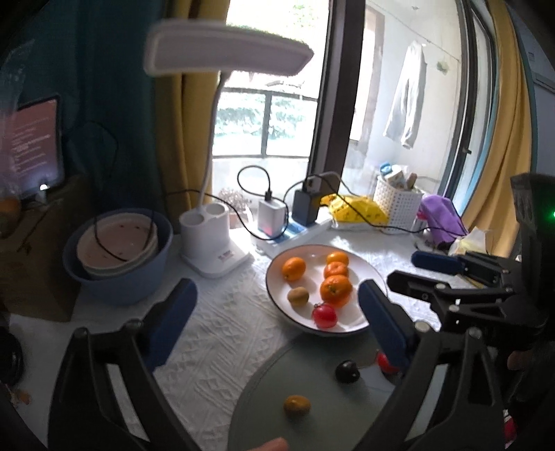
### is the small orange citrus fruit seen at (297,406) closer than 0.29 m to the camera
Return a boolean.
true

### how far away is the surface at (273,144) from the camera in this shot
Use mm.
The estimated depth of the surface at (273,144) from the camera is 516 mm.

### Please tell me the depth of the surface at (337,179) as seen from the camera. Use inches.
The distance between the lens and the surface at (337,179) is 20.0 in.

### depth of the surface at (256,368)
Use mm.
The surface at (256,368) is at a depth of 192 mm.

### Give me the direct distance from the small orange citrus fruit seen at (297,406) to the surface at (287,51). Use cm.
Between the small orange citrus fruit seen at (297,406) and the surface at (287,51), the distance is 31.9 cm.

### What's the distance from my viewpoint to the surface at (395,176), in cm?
The camera sees the surface at (395,176) at a depth of 42.0 cm.

